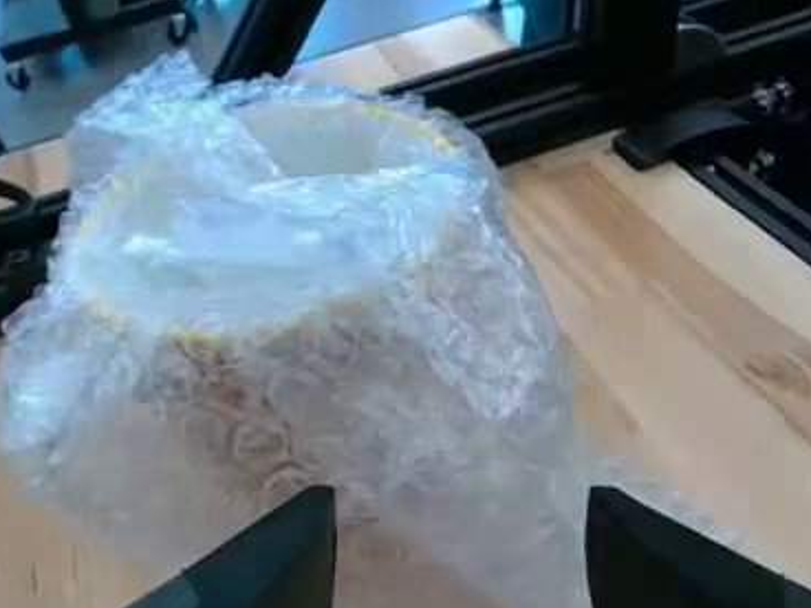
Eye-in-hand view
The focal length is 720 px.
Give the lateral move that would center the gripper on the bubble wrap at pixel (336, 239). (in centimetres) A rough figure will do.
left 2 cm
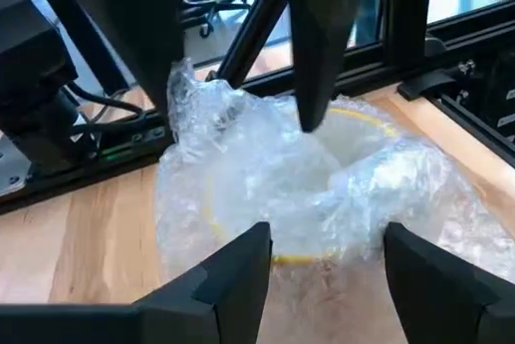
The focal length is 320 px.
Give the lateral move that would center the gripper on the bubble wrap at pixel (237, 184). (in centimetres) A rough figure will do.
left 4 cm
